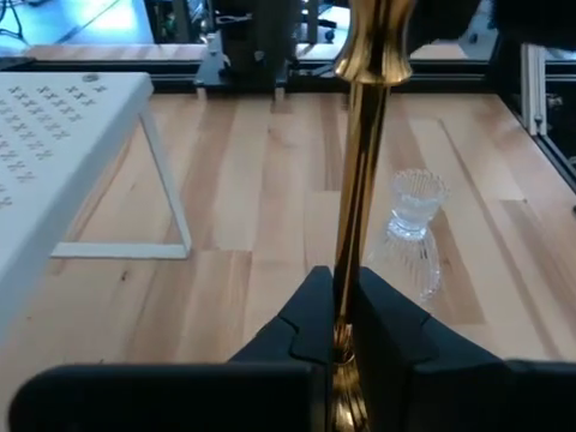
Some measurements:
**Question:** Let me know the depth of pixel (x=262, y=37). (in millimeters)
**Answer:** Roughly 540 mm

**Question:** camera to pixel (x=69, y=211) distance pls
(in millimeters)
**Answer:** Roughly 162 mm

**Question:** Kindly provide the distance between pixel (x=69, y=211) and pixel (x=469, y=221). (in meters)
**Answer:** Roughly 0.332 m

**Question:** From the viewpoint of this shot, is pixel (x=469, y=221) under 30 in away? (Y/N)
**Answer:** Y

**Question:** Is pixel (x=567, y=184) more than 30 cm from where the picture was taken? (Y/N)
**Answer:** Y

